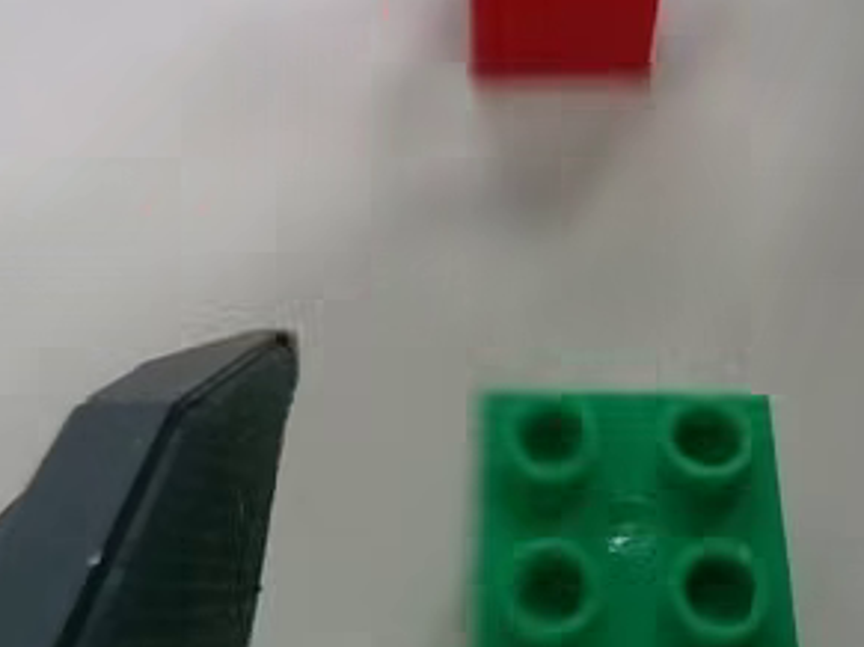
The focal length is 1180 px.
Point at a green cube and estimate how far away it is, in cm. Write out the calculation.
Position in the image: (633, 580)
Edge pixels: (473, 581), (791, 585)
Size in the image = √((791 - 473)² + (585 - 581)²) = 318 px
Actual size ≈ 3.3 cm
Depth = focal length × actual size / size in the image = 1180 × 3.3 / 318 = 12.2 cm
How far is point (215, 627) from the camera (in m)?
0.08
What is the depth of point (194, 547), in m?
0.07
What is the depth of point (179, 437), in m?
0.07
